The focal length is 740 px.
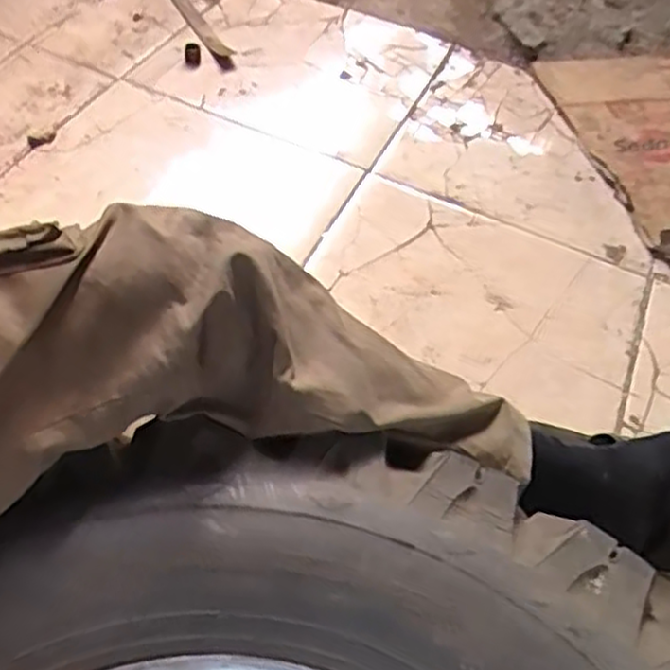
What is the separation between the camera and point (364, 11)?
116.5 centimetres

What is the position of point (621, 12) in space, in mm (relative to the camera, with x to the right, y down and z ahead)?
(457, -514, 1158)

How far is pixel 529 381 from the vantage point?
80.7 cm

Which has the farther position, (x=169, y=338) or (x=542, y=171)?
(x=542, y=171)

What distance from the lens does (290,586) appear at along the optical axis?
0.454 m

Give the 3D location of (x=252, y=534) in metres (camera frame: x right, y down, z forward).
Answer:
(-0.051, 0.122, 0.462)

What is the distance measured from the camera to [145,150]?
946mm

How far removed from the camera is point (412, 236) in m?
0.914

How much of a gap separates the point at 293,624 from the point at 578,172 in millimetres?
749

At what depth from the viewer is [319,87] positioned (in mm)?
1077

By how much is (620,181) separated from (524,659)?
71.1 cm

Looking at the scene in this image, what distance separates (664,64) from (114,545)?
3.217 ft

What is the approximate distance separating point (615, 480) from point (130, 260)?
17.44 inches

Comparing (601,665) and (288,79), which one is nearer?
(601,665)

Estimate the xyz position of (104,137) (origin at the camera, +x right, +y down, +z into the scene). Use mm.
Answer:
(-295, -253, 953)

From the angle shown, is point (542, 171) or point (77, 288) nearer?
point (77, 288)

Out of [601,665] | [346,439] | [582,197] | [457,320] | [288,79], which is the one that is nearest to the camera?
[601,665]

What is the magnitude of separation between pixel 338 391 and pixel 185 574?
0.495 ft

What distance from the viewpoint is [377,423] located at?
1.711 ft

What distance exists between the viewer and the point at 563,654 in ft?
1.403

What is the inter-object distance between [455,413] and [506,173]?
50.6 cm

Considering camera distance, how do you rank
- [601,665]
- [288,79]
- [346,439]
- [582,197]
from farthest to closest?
[288,79] > [582,197] > [346,439] > [601,665]

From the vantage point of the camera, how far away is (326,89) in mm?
1073
